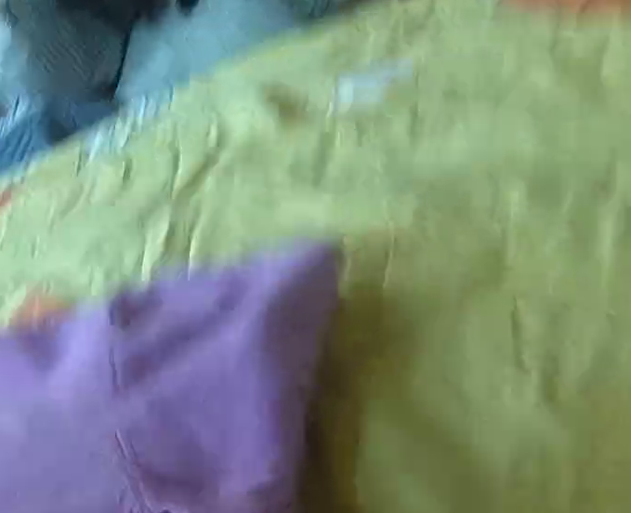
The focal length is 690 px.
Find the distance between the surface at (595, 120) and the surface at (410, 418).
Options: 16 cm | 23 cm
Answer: 16 cm
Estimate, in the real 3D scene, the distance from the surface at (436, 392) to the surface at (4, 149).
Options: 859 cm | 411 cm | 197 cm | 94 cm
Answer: 94 cm
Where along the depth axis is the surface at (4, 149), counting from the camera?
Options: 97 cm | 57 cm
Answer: 97 cm
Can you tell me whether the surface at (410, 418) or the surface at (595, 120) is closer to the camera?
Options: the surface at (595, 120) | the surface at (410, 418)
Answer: the surface at (410, 418)
